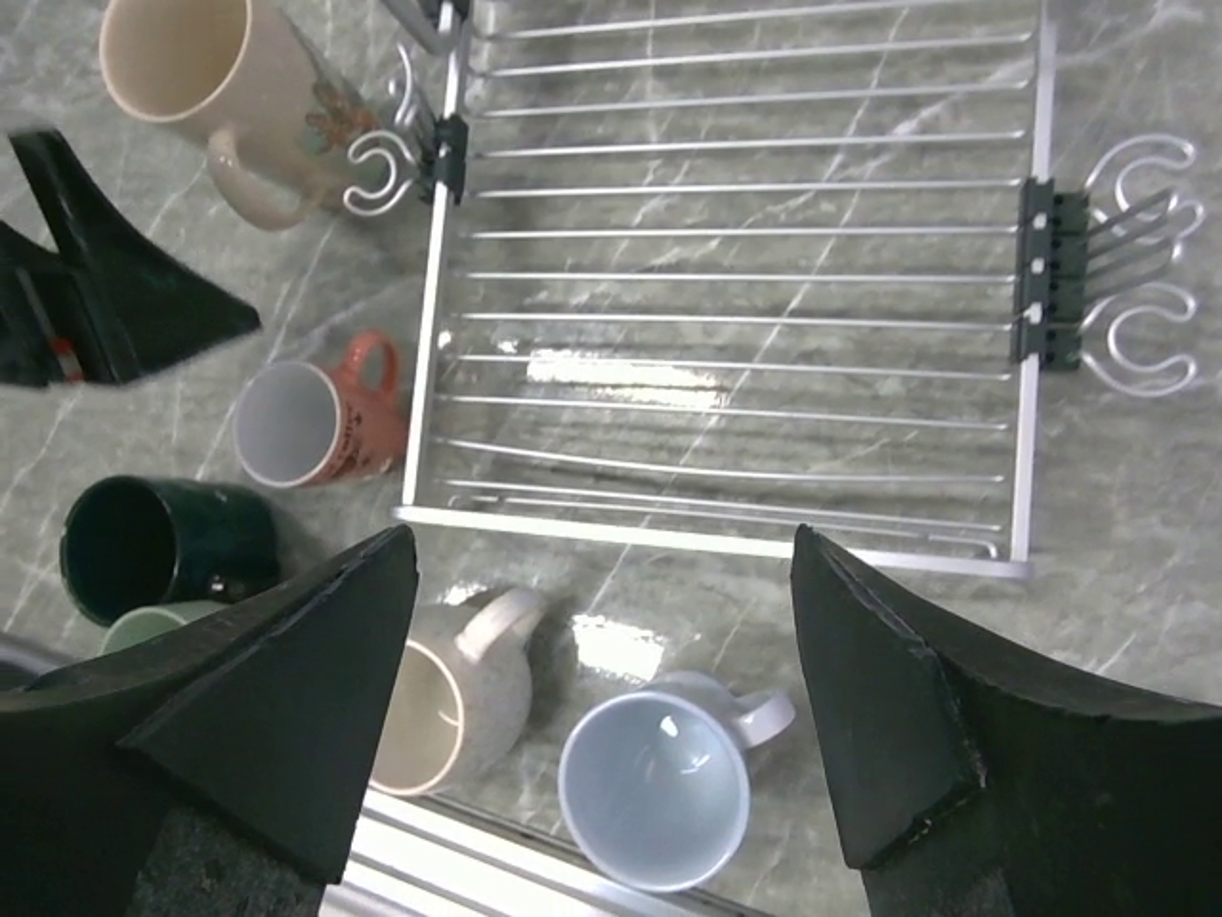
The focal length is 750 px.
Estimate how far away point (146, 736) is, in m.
0.068
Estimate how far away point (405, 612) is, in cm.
14.4
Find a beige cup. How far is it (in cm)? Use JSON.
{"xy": [249, 119], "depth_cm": 38.0}
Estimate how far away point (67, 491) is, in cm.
55.0
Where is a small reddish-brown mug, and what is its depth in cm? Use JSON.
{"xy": [312, 425], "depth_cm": 40.8}
